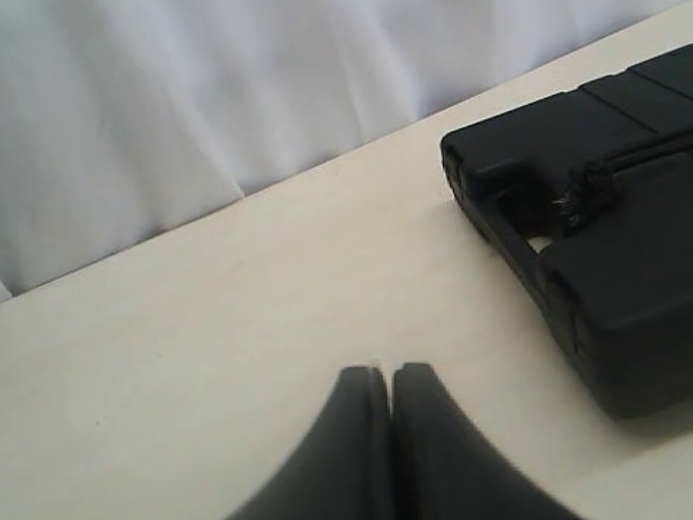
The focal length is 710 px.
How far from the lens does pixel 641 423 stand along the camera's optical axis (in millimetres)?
330

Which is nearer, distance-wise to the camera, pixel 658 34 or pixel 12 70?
pixel 12 70

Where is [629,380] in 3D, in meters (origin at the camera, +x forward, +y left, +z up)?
(0.307, -0.123, -0.053)

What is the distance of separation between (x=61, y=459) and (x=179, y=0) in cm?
35.5

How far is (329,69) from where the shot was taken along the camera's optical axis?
0.65 metres

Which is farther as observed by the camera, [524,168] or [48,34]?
[48,34]

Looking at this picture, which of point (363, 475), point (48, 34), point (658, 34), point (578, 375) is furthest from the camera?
point (658, 34)

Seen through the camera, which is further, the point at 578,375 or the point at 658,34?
the point at 658,34

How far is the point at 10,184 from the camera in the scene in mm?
604

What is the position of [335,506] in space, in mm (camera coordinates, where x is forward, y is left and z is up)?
(74, 1, -25)

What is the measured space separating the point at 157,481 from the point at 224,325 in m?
0.13

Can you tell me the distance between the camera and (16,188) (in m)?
0.61

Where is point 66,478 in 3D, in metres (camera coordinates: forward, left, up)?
(0.431, 0.163, -0.127)

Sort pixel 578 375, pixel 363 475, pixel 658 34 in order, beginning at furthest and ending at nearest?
pixel 658 34 > pixel 578 375 > pixel 363 475

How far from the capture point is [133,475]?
1.359 ft

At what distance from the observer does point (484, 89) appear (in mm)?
712

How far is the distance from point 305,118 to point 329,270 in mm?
192

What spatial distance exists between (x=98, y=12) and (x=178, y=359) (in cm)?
27.2

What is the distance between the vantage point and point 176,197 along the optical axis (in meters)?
0.65

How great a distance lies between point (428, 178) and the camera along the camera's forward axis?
0.60 meters

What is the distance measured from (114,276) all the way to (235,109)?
178mm

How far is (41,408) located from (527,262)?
1.112 feet

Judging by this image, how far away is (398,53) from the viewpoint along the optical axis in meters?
0.67
